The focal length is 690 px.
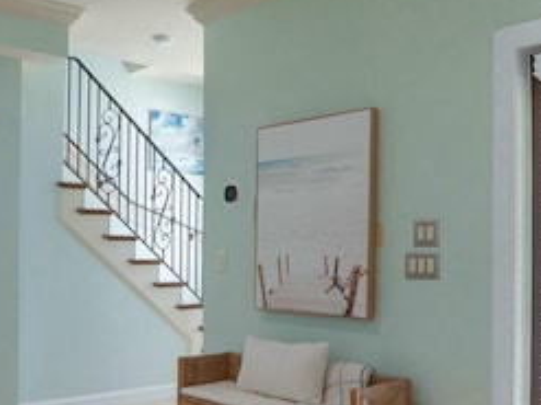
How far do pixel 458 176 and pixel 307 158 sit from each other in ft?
2.87

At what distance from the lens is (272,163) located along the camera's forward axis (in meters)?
4.15

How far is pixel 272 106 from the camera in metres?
4.24

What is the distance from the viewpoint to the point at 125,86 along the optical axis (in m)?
6.83

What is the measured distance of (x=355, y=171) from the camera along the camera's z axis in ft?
12.3

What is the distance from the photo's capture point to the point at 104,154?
6453 mm

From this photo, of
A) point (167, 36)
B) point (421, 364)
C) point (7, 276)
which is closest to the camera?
point (421, 364)

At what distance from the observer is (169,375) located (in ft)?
19.1

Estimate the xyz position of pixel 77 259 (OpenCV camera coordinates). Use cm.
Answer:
(-153, 45, 529)

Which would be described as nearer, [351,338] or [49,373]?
[351,338]

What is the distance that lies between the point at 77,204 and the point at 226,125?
1.58 meters

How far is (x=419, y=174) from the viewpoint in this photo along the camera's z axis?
3.57 m

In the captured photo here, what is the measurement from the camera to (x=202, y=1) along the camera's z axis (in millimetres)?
4532

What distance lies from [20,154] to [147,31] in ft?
4.28

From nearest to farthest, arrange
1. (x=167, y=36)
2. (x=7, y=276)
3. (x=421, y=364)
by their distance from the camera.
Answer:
(x=421, y=364), (x=7, y=276), (x=167, y=36)

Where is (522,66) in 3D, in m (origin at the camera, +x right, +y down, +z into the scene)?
(1.08, -0.58, 3.33)

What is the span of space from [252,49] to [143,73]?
2430 millimetres

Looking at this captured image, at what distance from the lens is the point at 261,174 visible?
4207 mm

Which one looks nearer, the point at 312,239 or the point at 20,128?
the point at 312,239

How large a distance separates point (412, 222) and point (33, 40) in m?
2.68

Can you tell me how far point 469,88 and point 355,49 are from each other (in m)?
0.69

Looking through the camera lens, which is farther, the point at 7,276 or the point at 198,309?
the point at 198,309

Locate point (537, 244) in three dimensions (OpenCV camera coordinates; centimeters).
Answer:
(116, 20, 332)
